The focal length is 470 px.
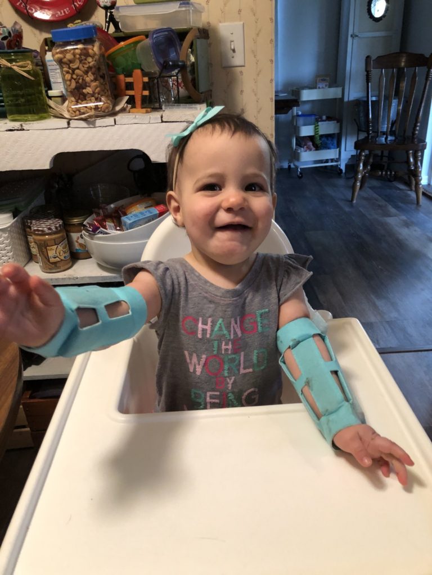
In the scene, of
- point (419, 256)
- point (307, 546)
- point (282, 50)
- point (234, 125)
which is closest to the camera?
point (307, 546)

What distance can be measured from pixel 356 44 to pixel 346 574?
176 inches

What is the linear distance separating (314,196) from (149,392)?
3.15m

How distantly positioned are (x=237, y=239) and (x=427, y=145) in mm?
3454

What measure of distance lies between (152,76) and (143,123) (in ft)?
0.55

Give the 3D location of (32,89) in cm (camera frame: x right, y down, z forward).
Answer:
(-46, -49, 117)

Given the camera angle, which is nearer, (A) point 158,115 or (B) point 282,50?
(A) point 158,115

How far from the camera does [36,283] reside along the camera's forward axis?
422mm

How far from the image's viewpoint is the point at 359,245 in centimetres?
279

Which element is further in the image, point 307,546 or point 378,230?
point 378,230

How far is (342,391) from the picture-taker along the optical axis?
0.59 meters

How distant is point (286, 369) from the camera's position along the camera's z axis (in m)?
0.67

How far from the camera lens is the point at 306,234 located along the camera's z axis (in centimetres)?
297

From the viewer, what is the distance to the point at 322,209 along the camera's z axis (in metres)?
3.42

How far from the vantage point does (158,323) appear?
74 centimetres

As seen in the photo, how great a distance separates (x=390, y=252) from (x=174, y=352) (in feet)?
7.24

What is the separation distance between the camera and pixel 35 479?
0.52 m

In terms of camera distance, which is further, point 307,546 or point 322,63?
point 322,63

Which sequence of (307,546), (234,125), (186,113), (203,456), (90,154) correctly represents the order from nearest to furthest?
(307,546) → (203,456) → (234,125) → (186,113) → (90,154)

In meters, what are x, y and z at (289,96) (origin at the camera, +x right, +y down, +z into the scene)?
(0.69, -1.79, 4.39)

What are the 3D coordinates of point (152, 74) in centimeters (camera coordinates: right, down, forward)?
(-17, -55, 122)

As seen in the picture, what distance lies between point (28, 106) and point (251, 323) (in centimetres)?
85

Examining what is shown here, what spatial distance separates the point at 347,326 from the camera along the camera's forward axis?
80 cm
